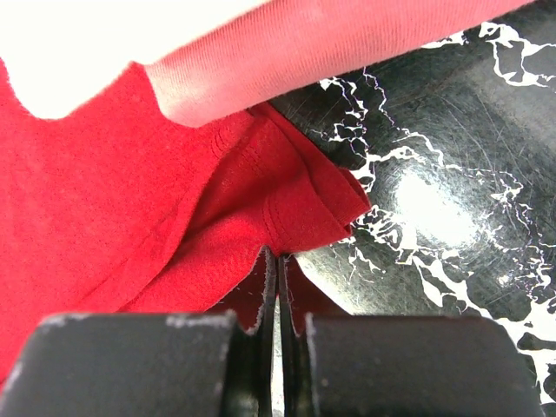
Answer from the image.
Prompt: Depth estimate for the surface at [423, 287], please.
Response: 178 millimeters

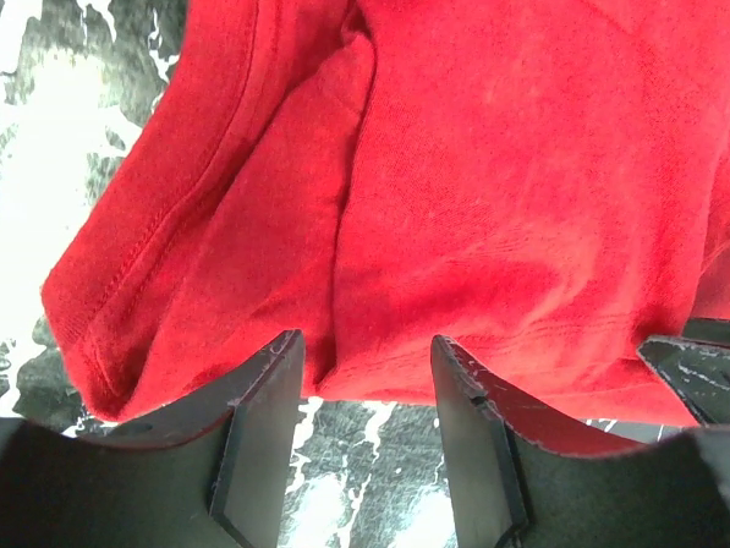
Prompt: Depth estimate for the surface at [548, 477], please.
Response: 54 millimeters

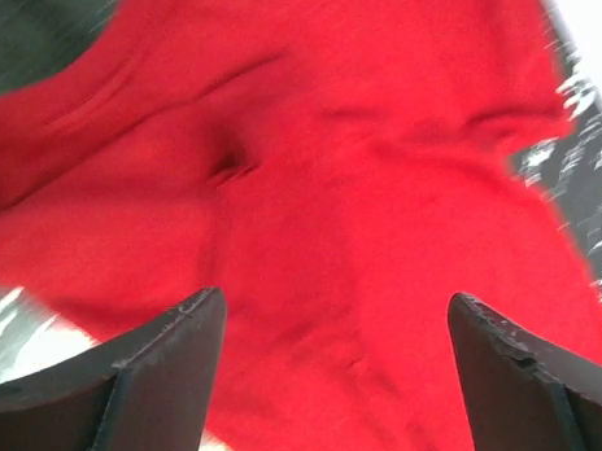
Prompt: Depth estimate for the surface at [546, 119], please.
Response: 432 millimeters

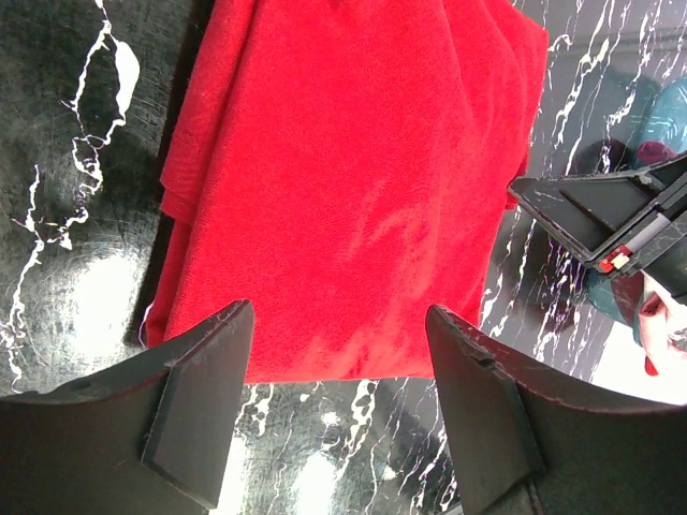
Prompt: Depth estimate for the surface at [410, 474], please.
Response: 405 millimeters

